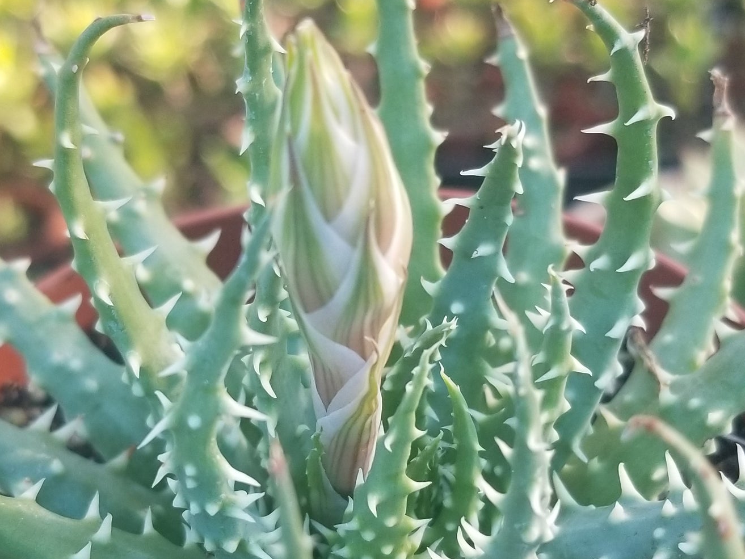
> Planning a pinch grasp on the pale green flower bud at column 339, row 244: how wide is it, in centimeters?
1.4 cm
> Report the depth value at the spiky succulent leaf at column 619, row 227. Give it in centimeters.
21.6 cm
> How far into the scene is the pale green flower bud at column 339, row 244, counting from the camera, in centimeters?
16.3 cm
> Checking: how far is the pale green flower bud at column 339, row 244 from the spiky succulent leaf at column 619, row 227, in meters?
0.066 m
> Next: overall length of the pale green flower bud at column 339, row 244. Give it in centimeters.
5.0 cm
